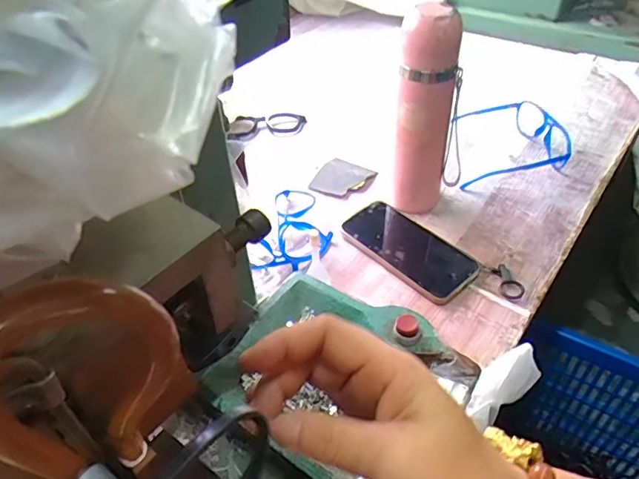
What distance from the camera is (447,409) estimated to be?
0.223m

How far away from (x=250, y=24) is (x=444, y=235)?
0.410 m

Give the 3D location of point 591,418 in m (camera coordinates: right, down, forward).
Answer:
(0.540, 0.356, 0.994)

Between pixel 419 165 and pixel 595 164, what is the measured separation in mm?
292

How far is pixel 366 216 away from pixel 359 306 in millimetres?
202

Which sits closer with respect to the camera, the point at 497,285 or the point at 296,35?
the point at 497,285

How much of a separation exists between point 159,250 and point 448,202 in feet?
1.798

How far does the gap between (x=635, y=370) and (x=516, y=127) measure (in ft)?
1.563

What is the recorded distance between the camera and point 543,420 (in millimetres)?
1070

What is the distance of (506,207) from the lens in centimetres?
64.9

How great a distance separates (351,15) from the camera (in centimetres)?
108.5

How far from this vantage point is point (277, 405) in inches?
9.42

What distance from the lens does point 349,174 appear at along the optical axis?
2.292ft

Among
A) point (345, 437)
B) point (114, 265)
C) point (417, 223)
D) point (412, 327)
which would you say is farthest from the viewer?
point (417, 223)

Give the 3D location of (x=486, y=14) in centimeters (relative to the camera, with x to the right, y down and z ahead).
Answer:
(36.4, -49.0, 109.1)

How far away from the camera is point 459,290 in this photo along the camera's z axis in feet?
1.782

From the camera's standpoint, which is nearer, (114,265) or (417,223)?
(114,265)

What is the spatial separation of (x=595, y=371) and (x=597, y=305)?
66.2cm

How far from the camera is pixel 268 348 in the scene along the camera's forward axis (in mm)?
236

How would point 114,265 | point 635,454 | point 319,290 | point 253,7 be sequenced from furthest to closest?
point 635,454, point 319,290, point 253,7, point 114,265

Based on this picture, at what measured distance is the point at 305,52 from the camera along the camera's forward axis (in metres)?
1.244

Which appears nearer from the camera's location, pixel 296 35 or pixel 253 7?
pixel 253 7

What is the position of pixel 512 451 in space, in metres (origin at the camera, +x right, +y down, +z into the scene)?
(0.096, 0.105, 0.248)
